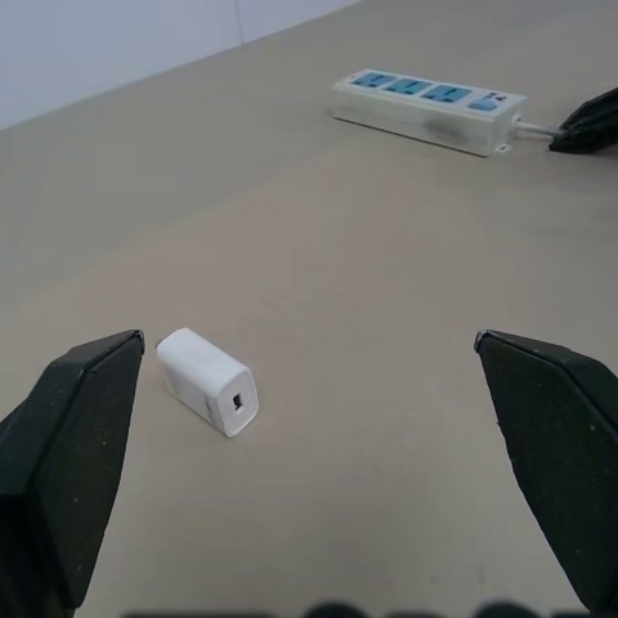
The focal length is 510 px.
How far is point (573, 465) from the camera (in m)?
0.072
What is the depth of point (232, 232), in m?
0.358
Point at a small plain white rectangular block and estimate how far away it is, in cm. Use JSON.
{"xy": [207, 383], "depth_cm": 21.4}
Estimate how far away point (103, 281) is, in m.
0.336
